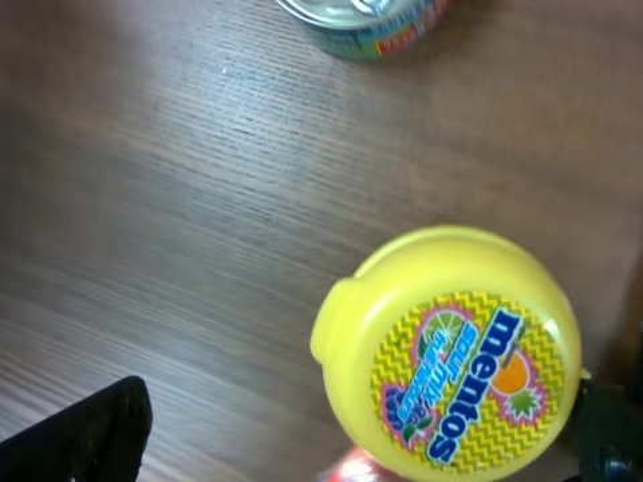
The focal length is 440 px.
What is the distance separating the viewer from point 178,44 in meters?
0.202

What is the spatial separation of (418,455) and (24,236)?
0.221 metres

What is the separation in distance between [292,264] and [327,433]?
77mm

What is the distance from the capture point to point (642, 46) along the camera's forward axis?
0.503 feet

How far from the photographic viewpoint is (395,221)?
0.181 meters

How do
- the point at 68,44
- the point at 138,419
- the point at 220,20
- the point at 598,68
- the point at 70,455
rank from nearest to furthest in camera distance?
the point at 70,455
the point at 138,419
the point at 598,68
the point at 220,20
the point at 68,44

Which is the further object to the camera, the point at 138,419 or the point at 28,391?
the point at 28,391

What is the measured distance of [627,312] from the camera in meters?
0.159

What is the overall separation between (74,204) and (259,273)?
10.0 cm

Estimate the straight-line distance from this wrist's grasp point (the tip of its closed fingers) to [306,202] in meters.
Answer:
0.110

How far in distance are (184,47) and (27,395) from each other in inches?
7.52

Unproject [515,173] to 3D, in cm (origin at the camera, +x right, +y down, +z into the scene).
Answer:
(7.8, -2.7, 16.8)

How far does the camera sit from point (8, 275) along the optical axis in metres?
0.233

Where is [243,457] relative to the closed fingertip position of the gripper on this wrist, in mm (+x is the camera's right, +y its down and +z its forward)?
(-44, 66, 110)

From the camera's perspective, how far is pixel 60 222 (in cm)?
22.3

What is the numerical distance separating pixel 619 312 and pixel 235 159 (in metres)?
0.172

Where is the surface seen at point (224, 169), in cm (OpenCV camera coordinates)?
(-4.3, -3.2, 20.0)

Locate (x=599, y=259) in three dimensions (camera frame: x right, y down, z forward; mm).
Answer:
(109, 7, 161)

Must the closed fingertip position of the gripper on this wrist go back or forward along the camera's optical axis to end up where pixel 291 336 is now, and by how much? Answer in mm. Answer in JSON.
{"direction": "forward", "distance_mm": 101}

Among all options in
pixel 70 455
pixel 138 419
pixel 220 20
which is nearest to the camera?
pixel 70 455

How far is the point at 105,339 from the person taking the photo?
221mm

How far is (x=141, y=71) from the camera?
208 mm

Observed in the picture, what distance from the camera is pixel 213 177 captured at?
20.1 centimetres

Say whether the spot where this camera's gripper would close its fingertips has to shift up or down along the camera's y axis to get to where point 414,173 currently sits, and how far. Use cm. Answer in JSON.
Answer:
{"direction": "up", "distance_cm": 6.3}

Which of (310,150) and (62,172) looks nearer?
(310,150)

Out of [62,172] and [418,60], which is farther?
[62,172]

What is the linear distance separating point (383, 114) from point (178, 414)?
168 millimetres
